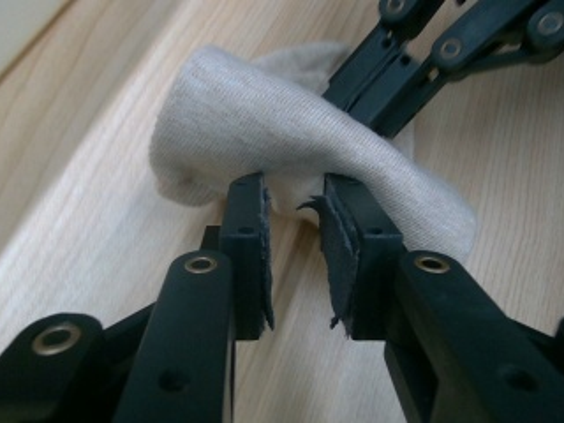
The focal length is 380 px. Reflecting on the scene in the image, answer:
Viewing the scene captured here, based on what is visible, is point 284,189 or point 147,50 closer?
point 284,189

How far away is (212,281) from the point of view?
66 mm

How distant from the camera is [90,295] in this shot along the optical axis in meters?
0.120

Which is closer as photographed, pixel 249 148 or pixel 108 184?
pixel 249 148

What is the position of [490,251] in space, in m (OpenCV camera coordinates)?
(0.077, 0.015, 0.144)

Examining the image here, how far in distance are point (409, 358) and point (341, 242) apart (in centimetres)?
2.6

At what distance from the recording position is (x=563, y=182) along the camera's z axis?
160 mm

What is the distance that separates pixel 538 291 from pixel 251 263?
0.119m

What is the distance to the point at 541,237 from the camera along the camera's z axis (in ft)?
0.489

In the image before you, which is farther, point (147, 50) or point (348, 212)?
point (147, 50)

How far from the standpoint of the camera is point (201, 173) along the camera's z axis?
10.1 centimetres

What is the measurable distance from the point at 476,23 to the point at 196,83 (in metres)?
0.076

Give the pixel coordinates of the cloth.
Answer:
(274, 133)

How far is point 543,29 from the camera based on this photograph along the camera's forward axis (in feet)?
0.323

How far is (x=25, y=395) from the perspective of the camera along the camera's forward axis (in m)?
0.047

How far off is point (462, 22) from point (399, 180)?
0.168 feet

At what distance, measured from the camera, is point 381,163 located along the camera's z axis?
0.289 feet

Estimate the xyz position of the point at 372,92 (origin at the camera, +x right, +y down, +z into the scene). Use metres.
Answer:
(0.027, -0.035, 0.114)
